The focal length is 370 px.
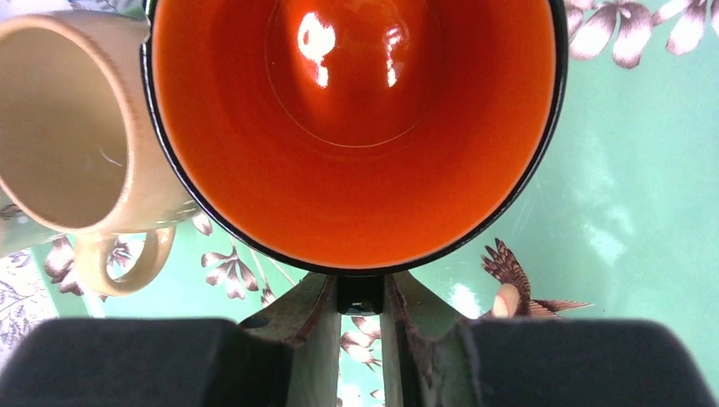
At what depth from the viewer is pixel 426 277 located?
212 mm

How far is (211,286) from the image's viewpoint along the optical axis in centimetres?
25.6

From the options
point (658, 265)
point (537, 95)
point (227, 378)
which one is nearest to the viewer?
point (227, 378)

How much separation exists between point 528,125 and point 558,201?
0.373 feet

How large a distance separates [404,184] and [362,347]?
0.505ft

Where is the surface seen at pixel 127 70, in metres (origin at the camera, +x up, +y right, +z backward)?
(0.050, -0.087, -0.134)

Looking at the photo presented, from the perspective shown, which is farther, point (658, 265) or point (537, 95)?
point (658, 265)

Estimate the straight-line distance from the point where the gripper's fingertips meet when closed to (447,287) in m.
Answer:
0.083

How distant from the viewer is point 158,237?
0.212 m

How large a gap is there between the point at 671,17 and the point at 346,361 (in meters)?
0.247

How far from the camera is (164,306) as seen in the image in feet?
0.895

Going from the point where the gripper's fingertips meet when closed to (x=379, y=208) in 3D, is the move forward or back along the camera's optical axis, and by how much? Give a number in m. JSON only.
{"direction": "back", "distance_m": 0.038}

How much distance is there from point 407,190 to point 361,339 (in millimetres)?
150

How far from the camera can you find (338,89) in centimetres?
13.5

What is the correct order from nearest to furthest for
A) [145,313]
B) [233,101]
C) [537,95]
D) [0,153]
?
[537,95], [233,101], [0,153], [145,313]

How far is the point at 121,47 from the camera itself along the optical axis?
0.451ft

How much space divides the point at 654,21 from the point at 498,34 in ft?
0.371

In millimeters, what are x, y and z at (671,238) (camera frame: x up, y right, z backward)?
(-15, 148, -174)

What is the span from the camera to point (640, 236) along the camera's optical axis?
17.8 cm

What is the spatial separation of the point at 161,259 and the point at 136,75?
0.380 ft

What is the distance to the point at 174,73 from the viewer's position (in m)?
0.085

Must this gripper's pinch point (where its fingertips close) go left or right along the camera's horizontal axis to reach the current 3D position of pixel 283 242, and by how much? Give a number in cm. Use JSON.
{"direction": "left", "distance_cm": 2.0}

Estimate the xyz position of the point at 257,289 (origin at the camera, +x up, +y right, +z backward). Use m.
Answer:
(-0.055, -0.071, -0.245)

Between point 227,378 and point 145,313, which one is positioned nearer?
point 227,378

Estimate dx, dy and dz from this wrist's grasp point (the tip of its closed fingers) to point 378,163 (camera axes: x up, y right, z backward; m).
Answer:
(0.034, 0.006, 0.020)

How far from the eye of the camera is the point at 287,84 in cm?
13.2
